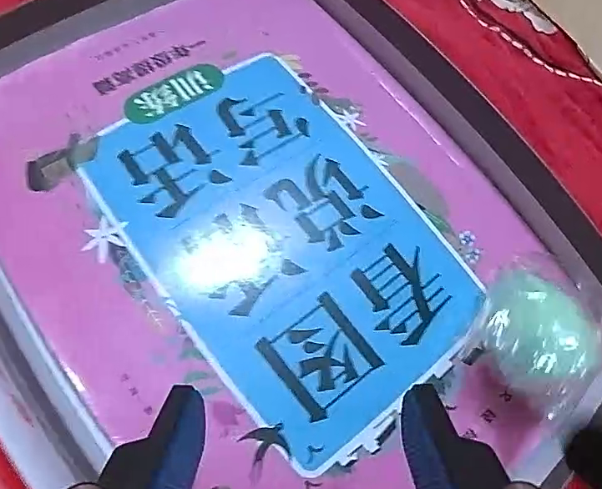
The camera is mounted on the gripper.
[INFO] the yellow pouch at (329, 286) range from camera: can't see any yellow pouch
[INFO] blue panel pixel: (280, 250)
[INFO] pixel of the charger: not in view
